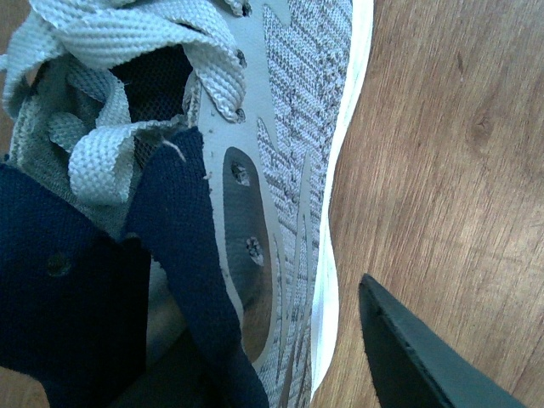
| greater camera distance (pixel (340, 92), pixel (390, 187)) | Pixel (390, 187). |
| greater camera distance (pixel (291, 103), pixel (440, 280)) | Pixel (440, 280). |
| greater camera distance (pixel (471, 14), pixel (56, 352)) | Pixel (471, 14). |
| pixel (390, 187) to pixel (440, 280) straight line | 1.8 in. |
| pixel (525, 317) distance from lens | 5.7 in. |
